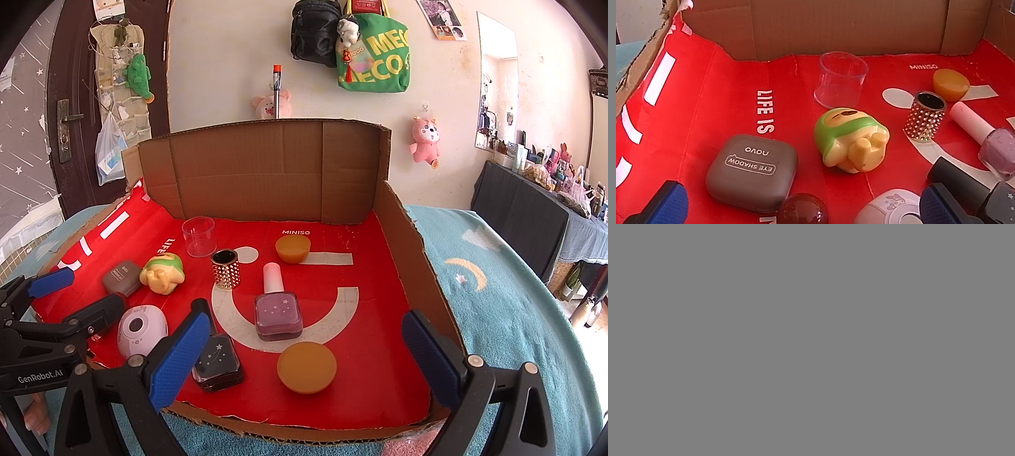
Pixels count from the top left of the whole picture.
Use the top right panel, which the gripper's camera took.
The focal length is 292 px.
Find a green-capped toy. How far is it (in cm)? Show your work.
Position in the image: (852, 139)
Opposite edges: (813, 129), (885, 151)
Size in pixels = √((885 - 813)² + (151 - 129)²) = 75 px
Physical size ≈ 4.4 cm
Distance from the camera = focal length · physical size / size in pixels = 292 · 4.4 / 75 = 17.1 cm
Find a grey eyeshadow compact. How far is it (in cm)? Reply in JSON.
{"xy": [751, 170], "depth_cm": 15.8}
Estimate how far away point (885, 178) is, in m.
0.174
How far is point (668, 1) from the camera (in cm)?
22.1
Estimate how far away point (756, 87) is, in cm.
25.8
